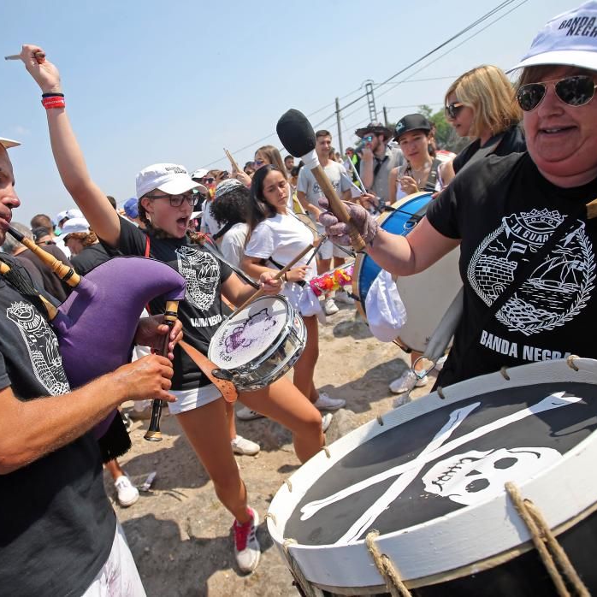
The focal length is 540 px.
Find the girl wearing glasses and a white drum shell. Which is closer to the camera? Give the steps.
Girl wearing glasses: at (193, 310), depth: about 178.9 cm
White drum shell: at (467, 521), depth: about 74.2 cm
Depths: 74.2 < 178.9
Closer to the camera: white drum shell
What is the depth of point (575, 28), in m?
1.058
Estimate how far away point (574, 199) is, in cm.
109.4
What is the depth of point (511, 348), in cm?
116.1
